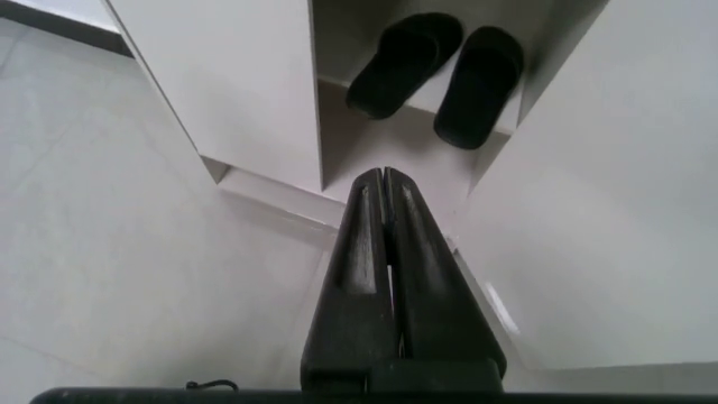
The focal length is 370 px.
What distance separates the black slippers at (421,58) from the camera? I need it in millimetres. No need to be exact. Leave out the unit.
570
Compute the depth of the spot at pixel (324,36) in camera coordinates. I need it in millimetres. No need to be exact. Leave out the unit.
618
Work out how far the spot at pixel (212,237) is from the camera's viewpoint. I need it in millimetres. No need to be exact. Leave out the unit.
866
